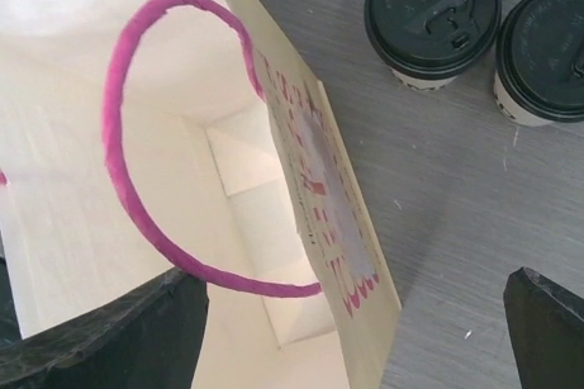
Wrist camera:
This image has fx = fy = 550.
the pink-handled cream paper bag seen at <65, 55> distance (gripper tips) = 211 millimetres
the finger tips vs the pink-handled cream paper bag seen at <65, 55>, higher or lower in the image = lower
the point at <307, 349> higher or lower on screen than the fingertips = lower
